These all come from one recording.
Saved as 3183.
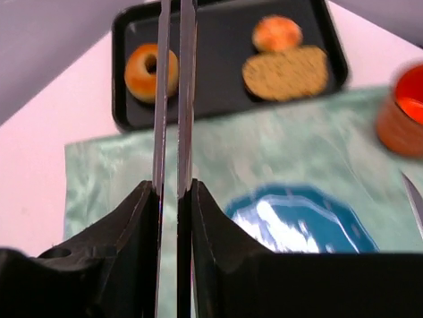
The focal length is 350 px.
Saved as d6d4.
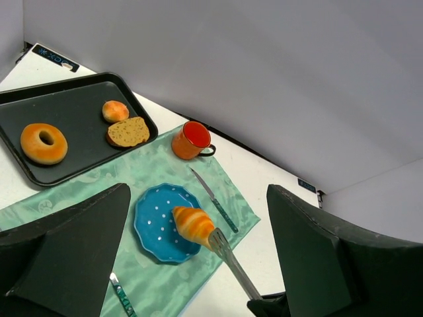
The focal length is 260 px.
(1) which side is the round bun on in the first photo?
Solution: right
